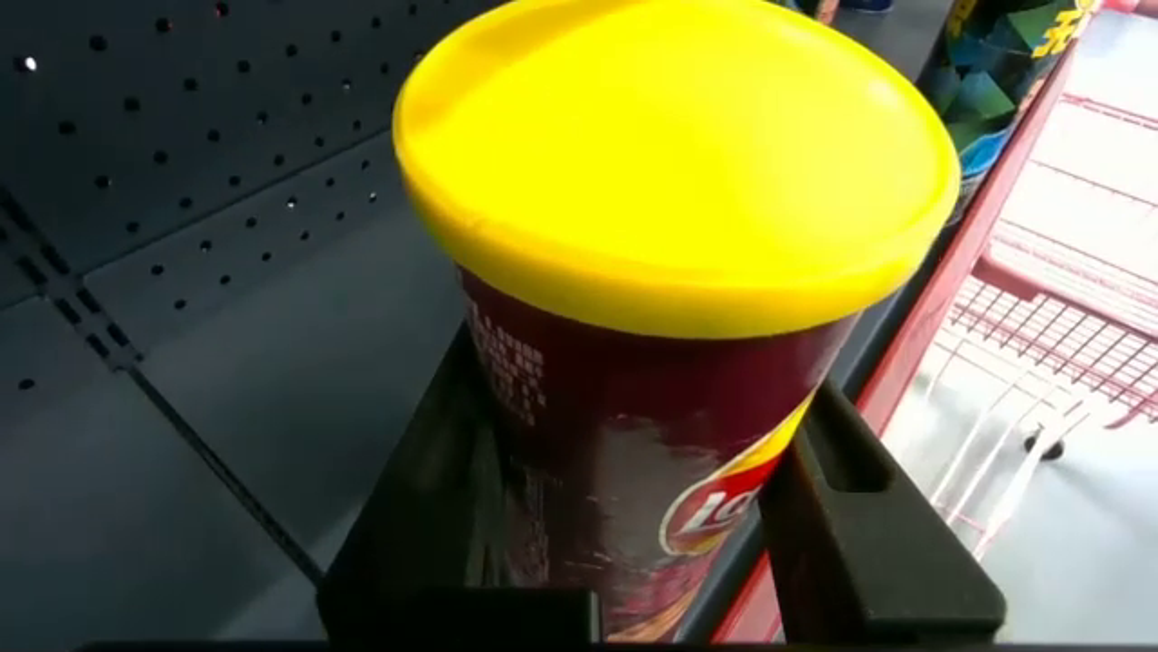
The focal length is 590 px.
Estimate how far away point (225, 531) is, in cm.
24.4
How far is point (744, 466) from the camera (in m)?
0.081
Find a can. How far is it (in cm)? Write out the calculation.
Pixel: (625, 129)
Edges: (395, 118), (810, 396)
Size in pixels = sqrt((810 - 395)**2 + (396 - 118)**2) = 500 px
True size ~ 6.1 cm
Distance = focal length * true size / size in pixels = 590 * 6.1 / 500 = 7.2 cm
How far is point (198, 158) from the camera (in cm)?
28.5
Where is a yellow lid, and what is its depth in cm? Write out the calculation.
Pixel: (681, 172)
Edges: (404, 169), (958, 169)
Size in pixels = 958 - 404 = 554 px
True size ~ 6.1 cm
Distance = focal length * true size / size in pixels = 590 * 6.1 / 554 = 6.5 cm
